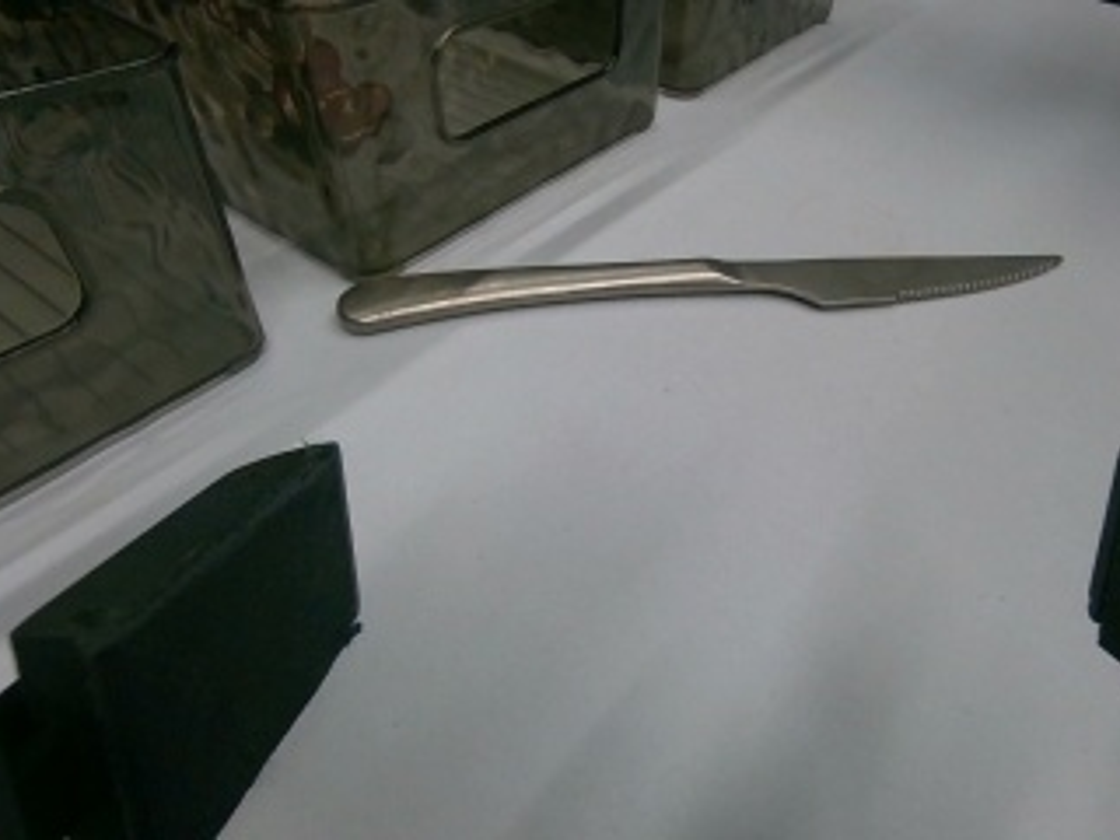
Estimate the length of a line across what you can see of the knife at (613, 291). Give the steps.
Real size ~ 22.8 cm
Edges: (337, 306), (1053, 268)
Size in pixels = sqrt((1053 - 337)**2 + (306 - 268)**2) = 717 px
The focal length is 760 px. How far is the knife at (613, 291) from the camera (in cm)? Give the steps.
Depth = focal length * real size / size in pixels = 760 * 22.8 / 717 = 24.2 cm
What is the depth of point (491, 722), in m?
0.139
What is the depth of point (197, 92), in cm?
21.0
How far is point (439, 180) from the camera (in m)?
0.221
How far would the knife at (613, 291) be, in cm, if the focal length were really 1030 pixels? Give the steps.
Depth = focal length * real size / size in pixels = 1030 * 22.8 / 717 = 32.8 cm
